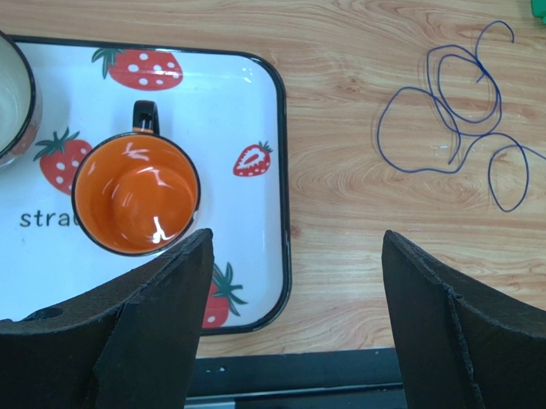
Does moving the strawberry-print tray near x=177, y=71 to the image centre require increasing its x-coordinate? yes
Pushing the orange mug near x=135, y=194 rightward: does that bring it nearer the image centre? yes
